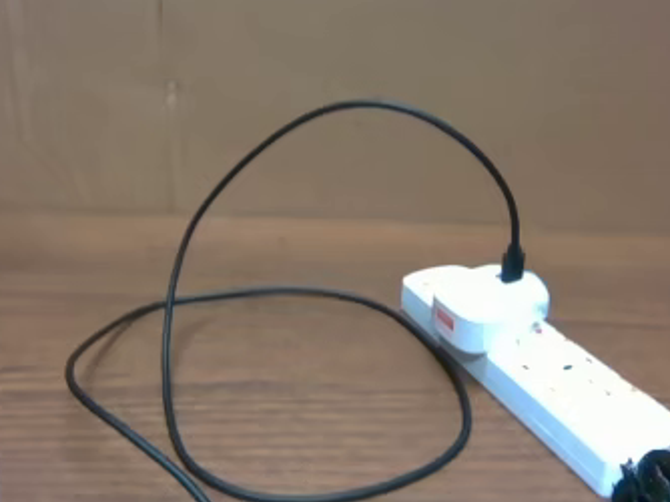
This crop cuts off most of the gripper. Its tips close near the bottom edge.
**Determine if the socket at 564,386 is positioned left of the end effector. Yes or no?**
No

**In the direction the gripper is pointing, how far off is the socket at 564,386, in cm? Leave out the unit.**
22.3

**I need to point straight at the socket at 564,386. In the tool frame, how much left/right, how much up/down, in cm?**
right by 13.5, down by 15.1

